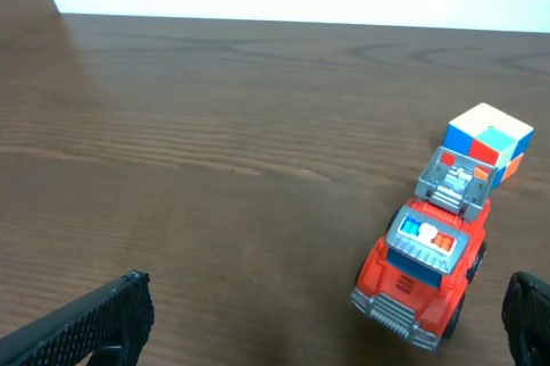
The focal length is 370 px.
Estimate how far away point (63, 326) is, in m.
0.066
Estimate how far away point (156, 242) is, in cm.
28.2
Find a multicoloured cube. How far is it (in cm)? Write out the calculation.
Location: (486, 134)
Endpoints: (463, 114), (518, 163)
Size in pixels = √((518 − 463)² + (163 − 114)²) = 74 px
Physical size ≈ 6.2 cm
Depth = focal length × physical size / size in pixels = 370 × 6.2 / 74 = 31.0 cm
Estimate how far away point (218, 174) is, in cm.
33.6
